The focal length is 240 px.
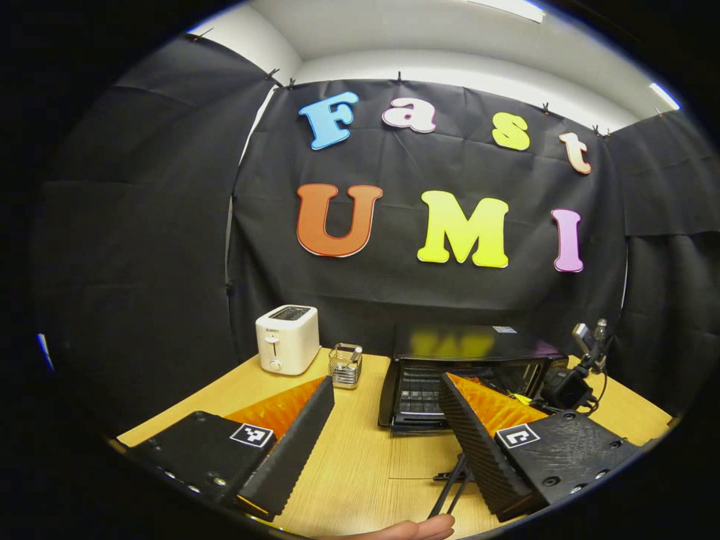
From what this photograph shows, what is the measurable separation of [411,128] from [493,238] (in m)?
0.589

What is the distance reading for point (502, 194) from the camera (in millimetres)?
754

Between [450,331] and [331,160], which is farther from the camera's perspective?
[331,160]

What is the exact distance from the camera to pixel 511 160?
74.2cm

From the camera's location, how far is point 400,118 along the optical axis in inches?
31.14

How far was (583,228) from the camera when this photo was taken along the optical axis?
0.646 meters

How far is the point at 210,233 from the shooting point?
0.706 m

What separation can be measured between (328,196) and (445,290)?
543 mm

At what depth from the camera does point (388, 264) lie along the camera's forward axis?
2.576ft

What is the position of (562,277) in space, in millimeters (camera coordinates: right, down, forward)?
(762, 26, 669)

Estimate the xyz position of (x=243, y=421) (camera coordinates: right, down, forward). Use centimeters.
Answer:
(-5.8, 7.8, 8.1)

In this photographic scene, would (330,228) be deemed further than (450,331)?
Yes

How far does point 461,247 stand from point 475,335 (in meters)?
0.431

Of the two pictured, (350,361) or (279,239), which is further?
(279,239)

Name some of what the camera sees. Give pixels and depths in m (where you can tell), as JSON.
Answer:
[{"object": "white toaster", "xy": [287, 340], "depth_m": 0.494}, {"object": "wooden table", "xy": [365, 465]}, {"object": "electric oven", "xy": [467, 370], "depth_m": 0.298}, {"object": "small wire holder", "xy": [346, 365]}]

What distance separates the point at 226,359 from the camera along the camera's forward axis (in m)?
0.784

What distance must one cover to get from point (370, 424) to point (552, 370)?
0.340 metres

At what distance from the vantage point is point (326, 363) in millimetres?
601
